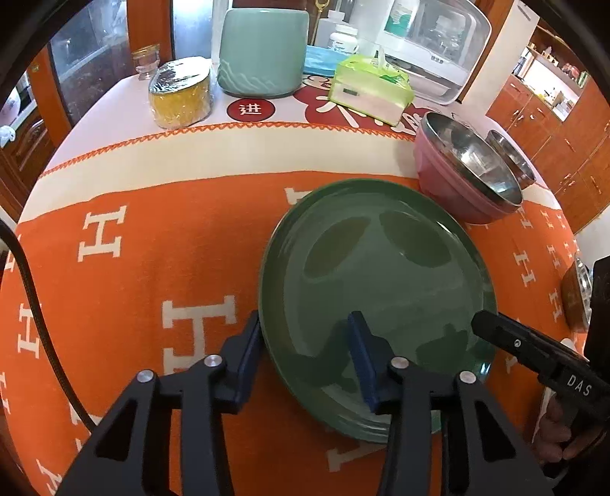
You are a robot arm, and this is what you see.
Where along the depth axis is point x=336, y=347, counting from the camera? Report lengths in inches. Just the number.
4.7
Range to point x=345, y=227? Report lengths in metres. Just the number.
0.155
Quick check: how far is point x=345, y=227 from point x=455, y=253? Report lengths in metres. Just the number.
0.098
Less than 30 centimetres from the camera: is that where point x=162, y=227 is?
Yes.
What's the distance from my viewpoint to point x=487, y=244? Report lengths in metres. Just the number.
0.191
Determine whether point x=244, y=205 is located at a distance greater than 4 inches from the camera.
Yes.
